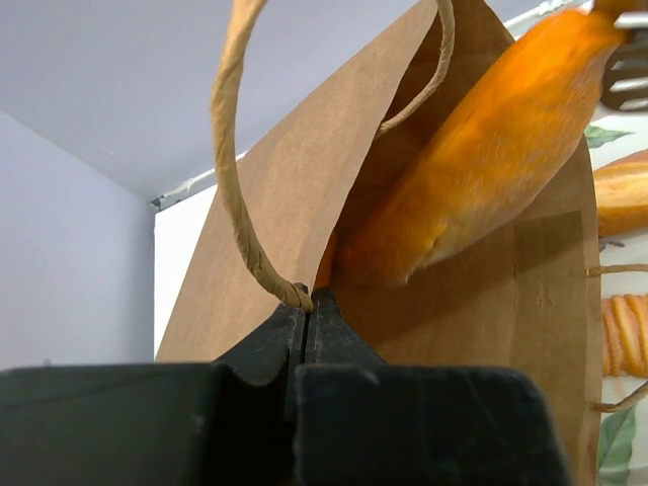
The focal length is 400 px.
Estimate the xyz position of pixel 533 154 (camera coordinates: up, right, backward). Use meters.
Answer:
(0.038, 0.083, -0.158)

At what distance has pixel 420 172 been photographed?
17.8cm

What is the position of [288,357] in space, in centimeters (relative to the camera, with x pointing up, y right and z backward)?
(-2.2, -0.8, -8.0)

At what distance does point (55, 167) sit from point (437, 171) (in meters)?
0.523

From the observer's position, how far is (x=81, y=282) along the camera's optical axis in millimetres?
479

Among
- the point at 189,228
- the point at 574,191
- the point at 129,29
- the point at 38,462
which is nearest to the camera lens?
the point at 38,462

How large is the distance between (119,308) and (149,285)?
51mm

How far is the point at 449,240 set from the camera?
0.183 metres

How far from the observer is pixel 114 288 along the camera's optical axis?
1.710 feet

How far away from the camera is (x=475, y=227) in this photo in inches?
7.14

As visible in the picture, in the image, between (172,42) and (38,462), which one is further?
(172,42)

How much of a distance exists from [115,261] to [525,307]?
19.93 inches

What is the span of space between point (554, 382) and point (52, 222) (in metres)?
0.535

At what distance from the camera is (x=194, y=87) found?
490mm

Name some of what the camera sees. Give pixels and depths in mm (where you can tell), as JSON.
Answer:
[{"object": "paper bag", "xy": [273, 234]}, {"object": "oval loaf", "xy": [486, 152], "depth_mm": 162}]

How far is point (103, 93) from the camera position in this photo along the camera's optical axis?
47.2 centimetres

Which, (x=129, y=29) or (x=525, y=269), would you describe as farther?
(x=129, y=29)

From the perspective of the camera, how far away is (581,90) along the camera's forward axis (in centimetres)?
14.7
